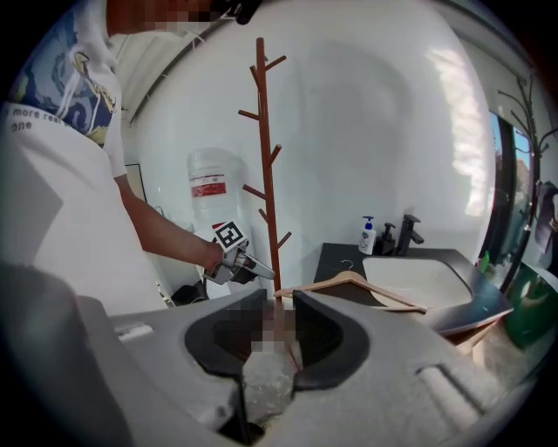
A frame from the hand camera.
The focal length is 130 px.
Locate a coat rack with one point.
266,149
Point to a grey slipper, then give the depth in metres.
Not found.
Between pixel 180,144 and pixel 285,158, what's closest to the camera?
Pixel 285,158.
